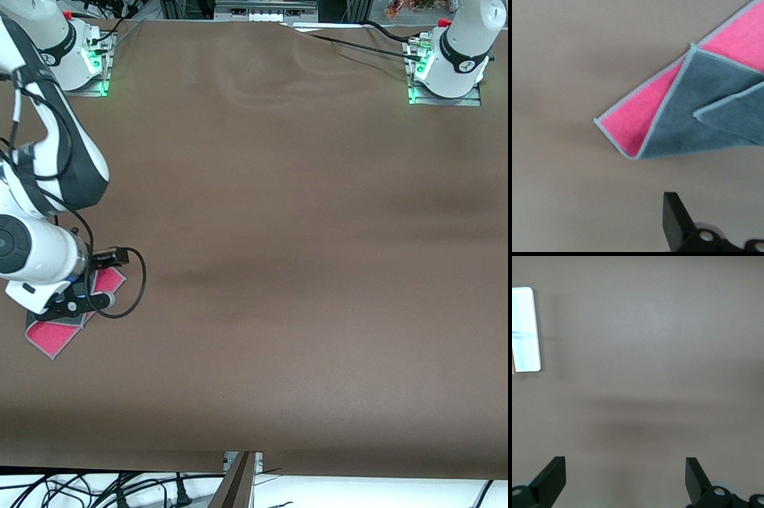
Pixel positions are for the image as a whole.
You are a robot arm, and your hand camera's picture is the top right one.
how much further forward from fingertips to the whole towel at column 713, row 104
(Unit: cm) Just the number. 14.6
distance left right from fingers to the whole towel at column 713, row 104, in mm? 137 to the right
